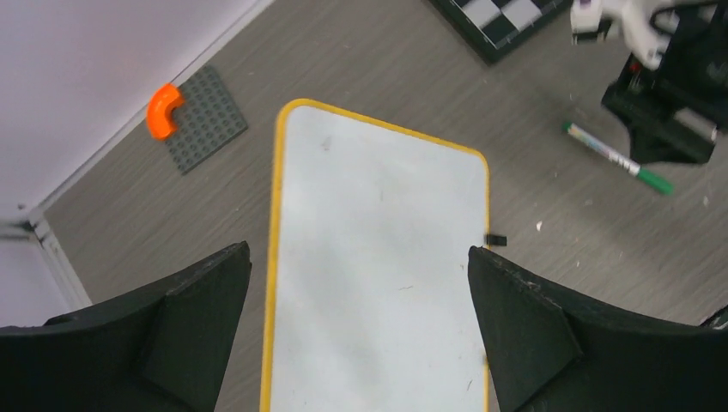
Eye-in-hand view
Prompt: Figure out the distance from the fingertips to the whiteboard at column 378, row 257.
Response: 19.2 centimetres.

